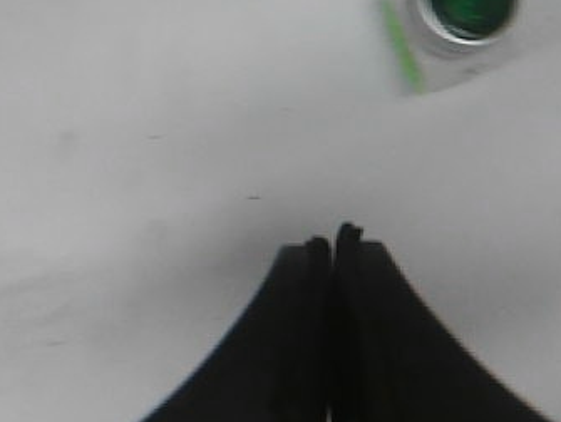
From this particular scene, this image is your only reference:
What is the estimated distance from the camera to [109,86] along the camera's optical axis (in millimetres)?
284

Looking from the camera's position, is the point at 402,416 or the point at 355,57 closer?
the point at 402,416

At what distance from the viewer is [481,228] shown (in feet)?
0.941

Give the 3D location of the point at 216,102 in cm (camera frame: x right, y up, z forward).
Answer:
(-2.2, 3.7, 28.5)

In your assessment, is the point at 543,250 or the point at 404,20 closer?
the point at 404,20

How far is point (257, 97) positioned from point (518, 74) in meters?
0.094

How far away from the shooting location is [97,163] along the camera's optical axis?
284 mm

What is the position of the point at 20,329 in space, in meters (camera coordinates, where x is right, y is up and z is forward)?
(-0.085, -0.038, 0.284)

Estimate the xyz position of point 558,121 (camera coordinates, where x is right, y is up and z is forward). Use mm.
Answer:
(99, 32, 287)

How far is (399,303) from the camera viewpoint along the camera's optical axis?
0.102m

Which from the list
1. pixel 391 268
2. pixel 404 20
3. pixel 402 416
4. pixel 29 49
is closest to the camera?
pixel 402 416

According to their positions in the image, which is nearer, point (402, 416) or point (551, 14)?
point (402, 416)

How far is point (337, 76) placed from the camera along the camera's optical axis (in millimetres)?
285

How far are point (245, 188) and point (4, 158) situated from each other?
0.266 feet

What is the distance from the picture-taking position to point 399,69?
286 millimetres

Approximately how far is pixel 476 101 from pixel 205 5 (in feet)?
0.334

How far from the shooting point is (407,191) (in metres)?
0.286

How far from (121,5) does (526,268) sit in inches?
6.62

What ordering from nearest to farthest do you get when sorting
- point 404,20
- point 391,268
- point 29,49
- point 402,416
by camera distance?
point 402,416
point 391,268
point 404,20
point 29,49

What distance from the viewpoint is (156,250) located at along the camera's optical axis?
285mm

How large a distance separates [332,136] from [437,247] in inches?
2.09

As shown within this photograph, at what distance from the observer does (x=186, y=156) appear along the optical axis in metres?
0.285

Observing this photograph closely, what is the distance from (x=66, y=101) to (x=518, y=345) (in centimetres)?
17.6
